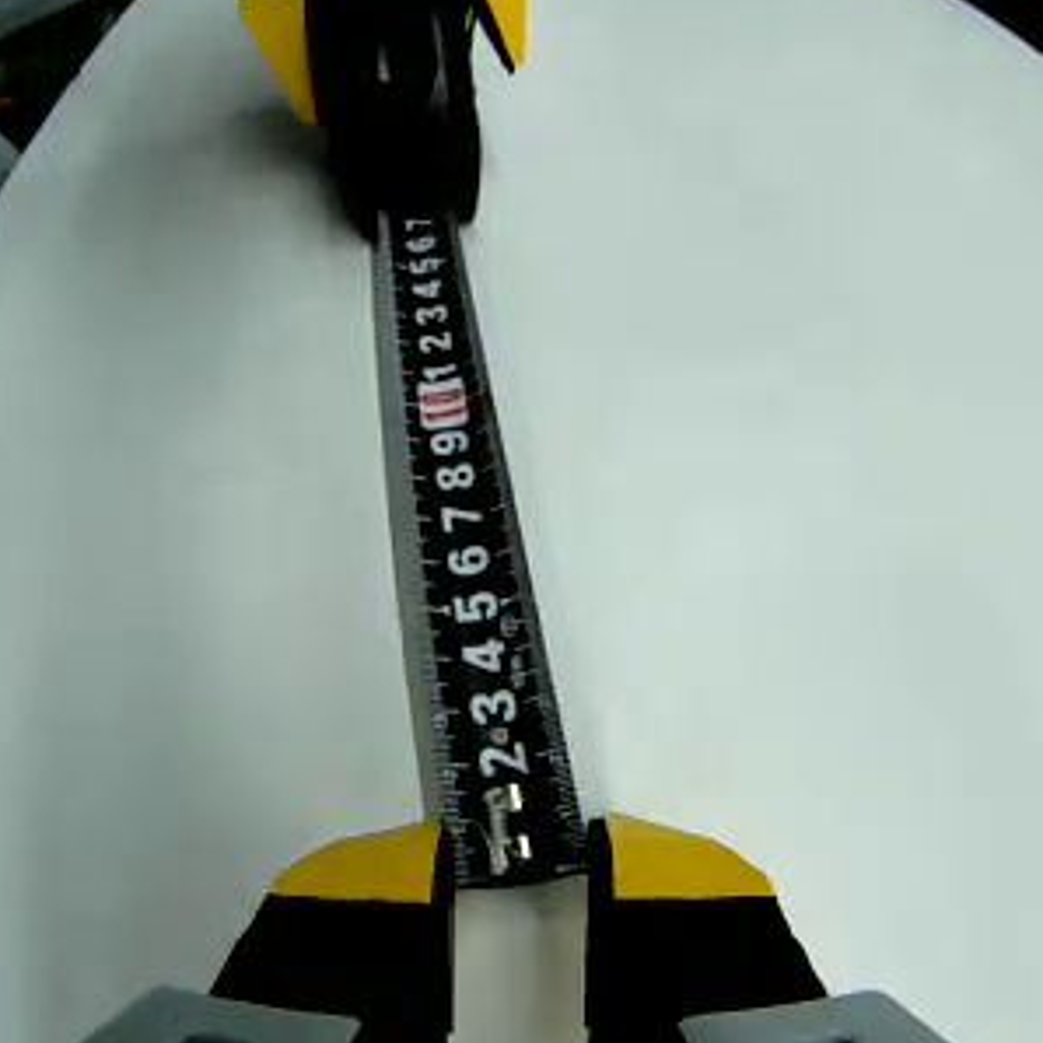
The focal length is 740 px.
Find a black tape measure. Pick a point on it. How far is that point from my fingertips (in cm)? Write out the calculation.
Where the fingertips would meet: at (546, 796), depth ≈ 12.5 cm
Black tape measure: at (509, 810), depth ≈ 11.6 cm
Forward = object depth - fingertip depth = 11.6 - 12.5 = -0.9 cm
Right of the fingertips ≈ -0.7 cm
Down from the fingertips ≈ -0.2 cm
Total distance = sqrt(forward^2 + right^2 + down^2) = sqrt((-0.9)^2 + (-0.7)^2 + (-0.2)^2) = 1.2 cm
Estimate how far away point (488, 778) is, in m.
0.120
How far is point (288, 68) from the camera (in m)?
0.202
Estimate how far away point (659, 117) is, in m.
0.254
